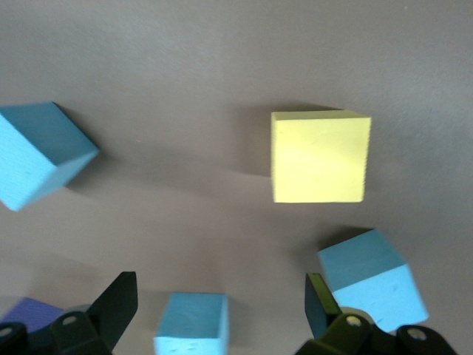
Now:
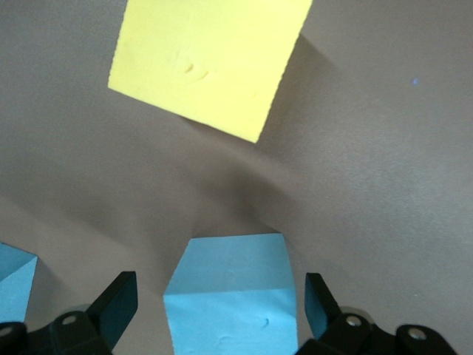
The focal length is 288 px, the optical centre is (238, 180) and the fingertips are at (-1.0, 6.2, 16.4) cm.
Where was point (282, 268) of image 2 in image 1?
[391, 252]
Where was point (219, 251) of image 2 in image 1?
[344, 254]
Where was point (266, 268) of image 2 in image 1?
[382, 255]
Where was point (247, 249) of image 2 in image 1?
[361, 247]
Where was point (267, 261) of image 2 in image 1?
[380, 250]
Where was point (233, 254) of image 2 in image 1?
[356, 254]
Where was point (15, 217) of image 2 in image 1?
[206, 275]
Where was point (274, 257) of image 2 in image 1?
[380, 245]
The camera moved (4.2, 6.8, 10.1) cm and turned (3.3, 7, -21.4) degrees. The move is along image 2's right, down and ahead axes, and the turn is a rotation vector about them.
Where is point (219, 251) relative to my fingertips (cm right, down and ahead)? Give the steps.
In image 1: (344, 254)
Lens distortion: small
Corrected for the turn = (344, 254) rotated by (-3.3, -7, 21.4) degrees = (272, 296)
Shift in x = 272 - 219 = 53 px
Pixels from centre = 272 - 238 = 34 px
Depth = (focal length · move right - pixels from centre · move ahead) / shift = (288 · 4.2 - 34 · 10.1) / 53 = (1209.6 - 343.4) / 53 = 866.2 / 53 = 16.3 cm
Right of the camera = (x - centre x) · depth / focal length = (219 - 238) · 16.3 / 288 = -1.1 cm
Down from the camera = (y - centre y) · depth / focal length = (251 - 180) · 16.3 / 288 = 4.0 cm
Offset = (right, down, depth) - fingertips = (-1.1, 4.0, 16.3) - (-1.0, 6.2, 16.4) = (-0.1, -2.2, -0.1) cm
Between the fingers? no
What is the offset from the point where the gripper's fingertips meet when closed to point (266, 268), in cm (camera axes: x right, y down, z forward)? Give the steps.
In image 1: (382, 255)
Lens distortion: too large to triangulate
Depth by eye ≈ 14.6 cm
Right of the camera = (x - centre x) · depth / focal length = (266 - 238) · 14.6 / 288 = 1.4 cm
Down from the camera = (y - centre y) · depth / focal length = (268 - 180) · 14.6 / 288 = 4.5 cm
Offset = (right, down, depth) - fingertips = (1.4, 4.5, 14.6) - (-1.0, 6.2, 16.4) = (2.4, -1.7, -1.8) cm
Between the fingers? no
